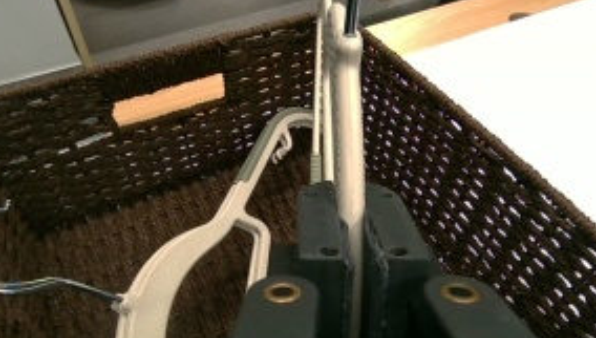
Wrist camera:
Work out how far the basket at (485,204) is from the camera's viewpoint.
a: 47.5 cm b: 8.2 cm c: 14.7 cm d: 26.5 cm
d: 26.5 cm
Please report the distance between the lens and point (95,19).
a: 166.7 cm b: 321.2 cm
a: 166.7 cm
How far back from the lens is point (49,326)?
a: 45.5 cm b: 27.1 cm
b: 27.1 cm
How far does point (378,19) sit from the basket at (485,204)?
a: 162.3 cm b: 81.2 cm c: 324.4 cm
a: 162.3 cm
